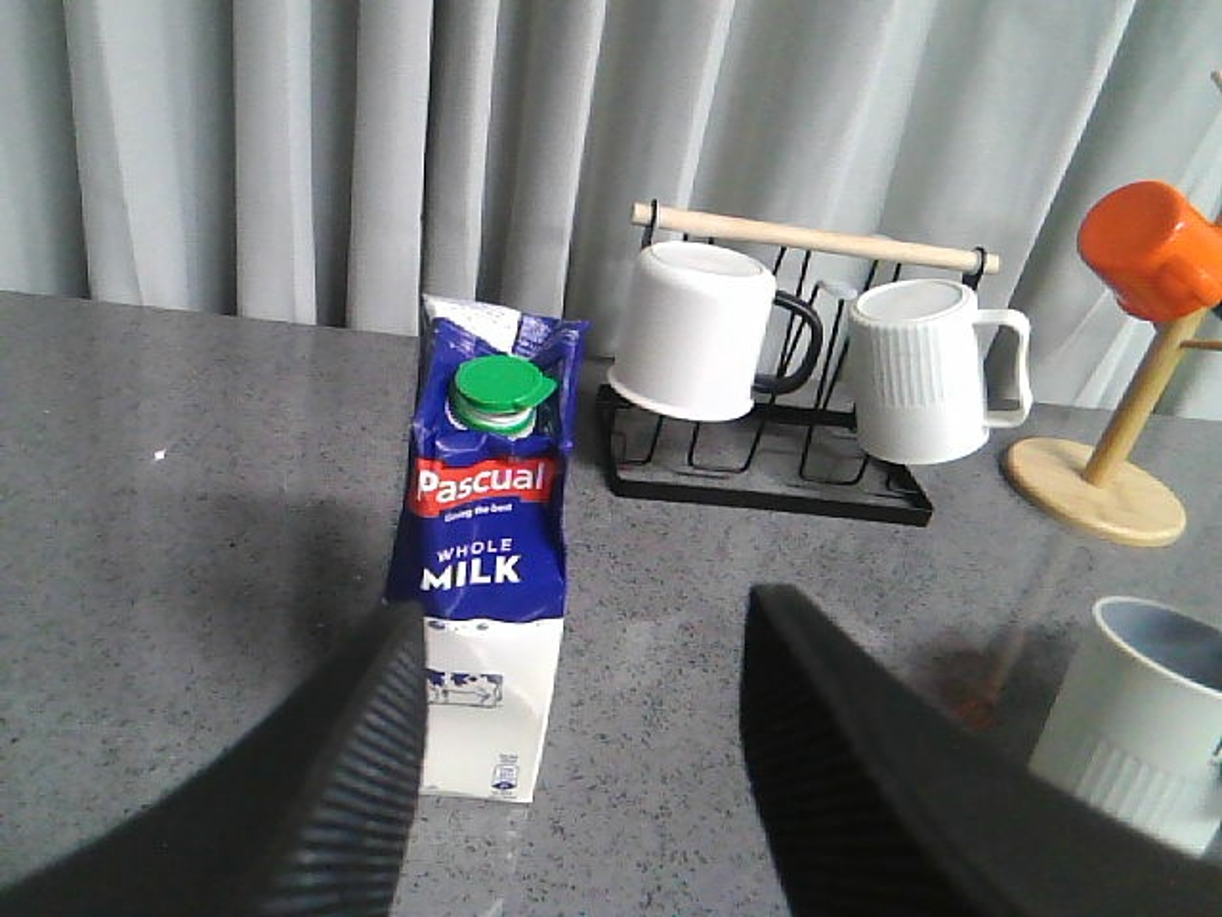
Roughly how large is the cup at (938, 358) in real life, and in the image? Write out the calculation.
Physical span ≈ 11.6 cm
Edge pixels: (938, 279), (938, 461)
Apparent span = 461 - 279 = 182 px
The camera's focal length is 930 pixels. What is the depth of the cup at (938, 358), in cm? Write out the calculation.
Distance = focal length × physical span / apparent span = 930 × 11.6 / 182 = 59.3 cm
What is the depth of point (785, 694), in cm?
9.9
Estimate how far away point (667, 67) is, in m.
0.724
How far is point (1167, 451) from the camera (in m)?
0.835
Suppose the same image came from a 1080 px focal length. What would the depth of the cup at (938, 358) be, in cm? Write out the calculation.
Distance = focal length × physical span / apparent span = 1080 × 11.6 / 182 = 68.8 cm
